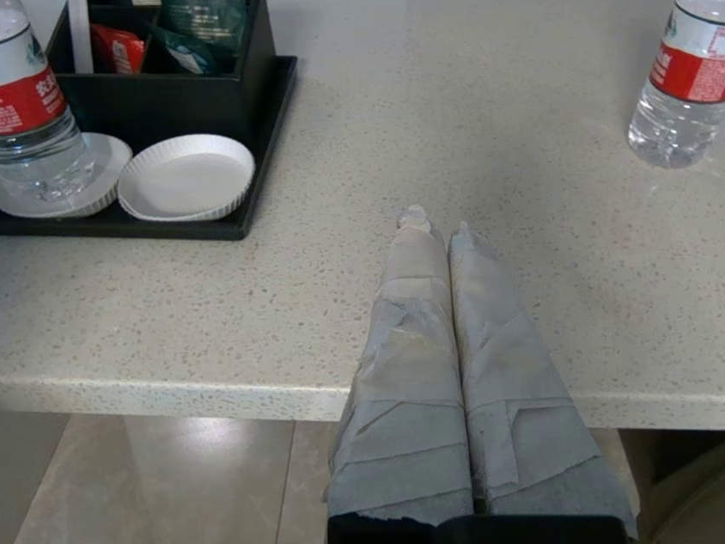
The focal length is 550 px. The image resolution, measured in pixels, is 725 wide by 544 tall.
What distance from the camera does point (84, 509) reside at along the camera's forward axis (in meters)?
1.001

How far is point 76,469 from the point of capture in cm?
105.4

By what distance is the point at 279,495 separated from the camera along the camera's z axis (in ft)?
3.272

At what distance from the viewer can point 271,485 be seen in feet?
3.306

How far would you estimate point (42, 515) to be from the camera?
3.287 feet

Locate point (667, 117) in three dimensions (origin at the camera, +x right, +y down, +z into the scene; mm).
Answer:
(226, -115, 408)

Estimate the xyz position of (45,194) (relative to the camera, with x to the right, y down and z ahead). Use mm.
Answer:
(-224, -54, 404)

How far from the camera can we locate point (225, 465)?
103.7 centimetres

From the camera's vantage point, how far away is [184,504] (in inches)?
39.15

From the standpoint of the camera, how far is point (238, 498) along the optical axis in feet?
3.267

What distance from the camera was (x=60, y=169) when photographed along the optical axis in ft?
1.331
